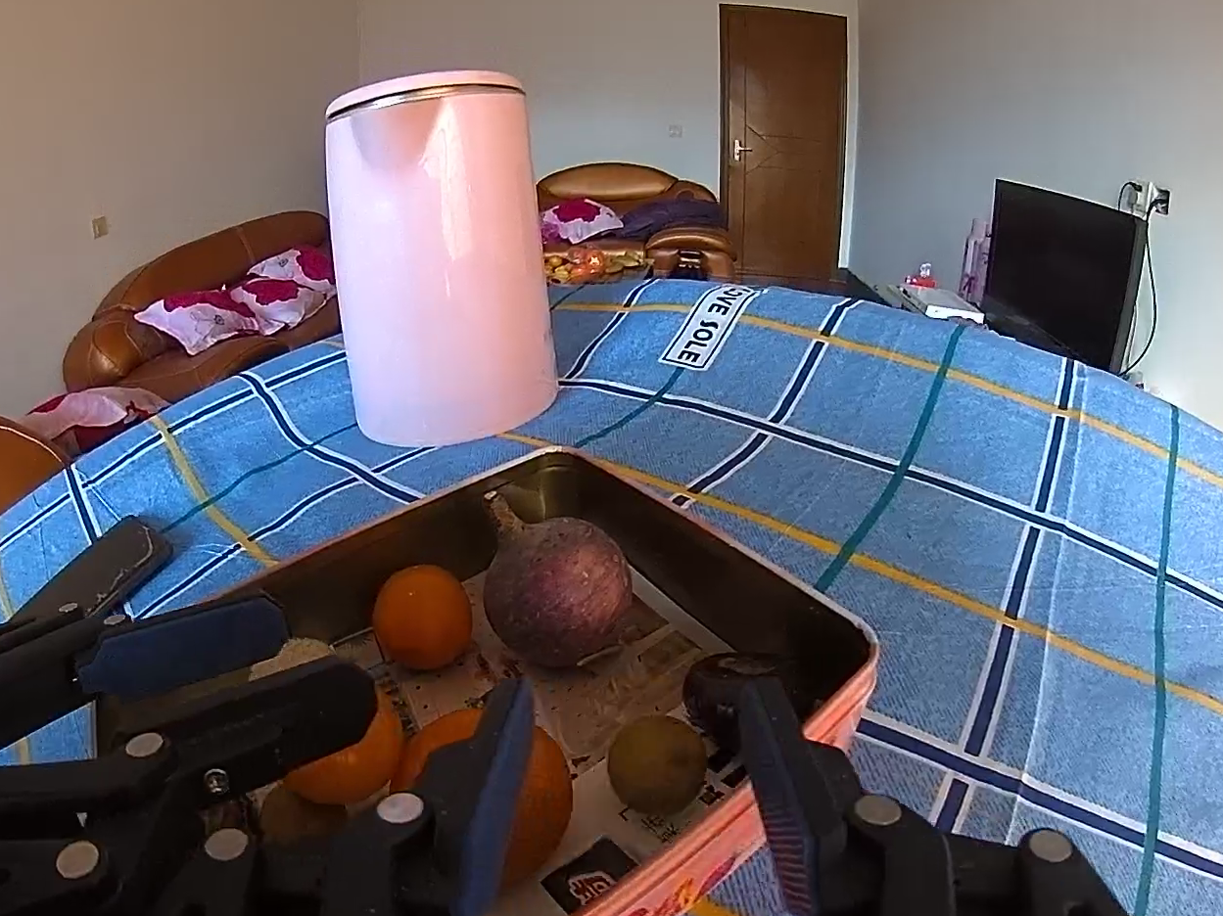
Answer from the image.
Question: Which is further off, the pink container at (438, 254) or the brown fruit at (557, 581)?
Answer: pink container

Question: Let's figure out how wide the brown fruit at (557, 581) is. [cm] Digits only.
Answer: 4.6

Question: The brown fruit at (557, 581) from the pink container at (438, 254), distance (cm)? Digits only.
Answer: 21.2

